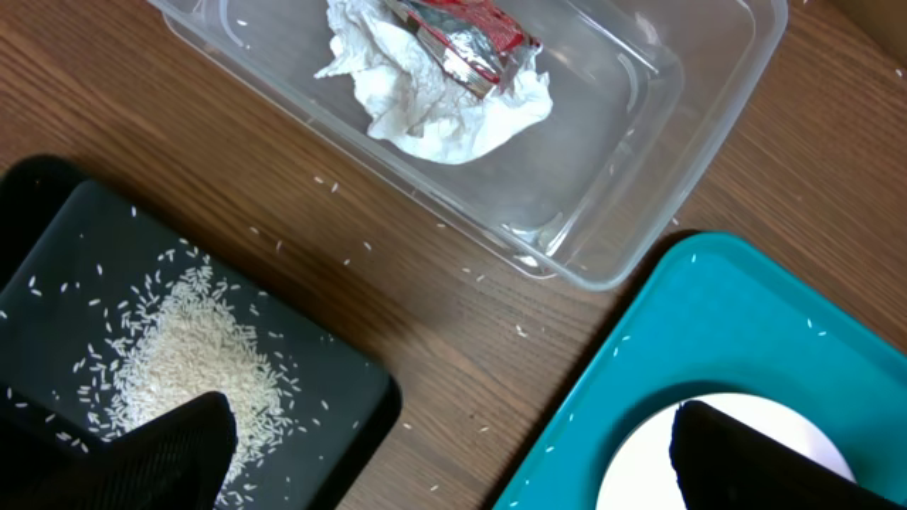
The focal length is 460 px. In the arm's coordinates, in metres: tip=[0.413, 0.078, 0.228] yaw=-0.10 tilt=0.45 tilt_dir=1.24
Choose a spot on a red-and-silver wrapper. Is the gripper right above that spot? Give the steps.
Red-and-silver wrapper: pixel (479, 44)
Going straight down, the gripper lands at: (417, 296)
Error right in the image ≈ 0.032 m
Error up in the image ≈ 0.153 m
Image right, in the arm's axes = (cos(yaw), sin(yaw)) = (cos(-0.10), sin(-0.10)) = (0.995, -0.100)
Image up, in the arm's axes = (-sin(yaw), cos(yaw)) = (0.100, 0.995)
Move = error right × image right + error up × image up = 0.032 × (0.995, -0.100) + 0.153 × (0.100, 0.995) = (0.047, 0.149) m
New position = tip + move = (0.413, 0.078) + (0.047, 0.149) = (0.460, 0.227) m
Length of the move = √(0.047² + 0.149²) = 0.156 m
Lined up (within 0.02 m)? 0.156 ≥ 0.02, so no
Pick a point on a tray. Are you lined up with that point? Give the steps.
Tray: pixel (726, 327)
Going straight down, the gripper lands at: (417, 296)
Error right in the image ≈ 0.233 m
Error up in the image ≈ -0.023 m
Image right, in the arm's axes = (cos(yaw), sin(yaw)) = (cos(-0.10), sin(-0.10)) = (0.995, -0.100)
Image up, in the arm's axes = (-sin(yaw), cos(yaw)) = (0.100, 0.995)
Move = error right × image right + error up × image up = 0.233 × (0.995, -0.100) + (-0.023) × (0.100, 0.995) = (0.230, -0.046) m
New position = tip + move = (0.413, 0.078) + (0.230, -0.046) = (0.643, 0.032) m
Length of the move = √(0.230² + (-0.046)²) = 0.235 m
Lined up (within 0.02 m)? 0.235 ≥ 0.02, so no
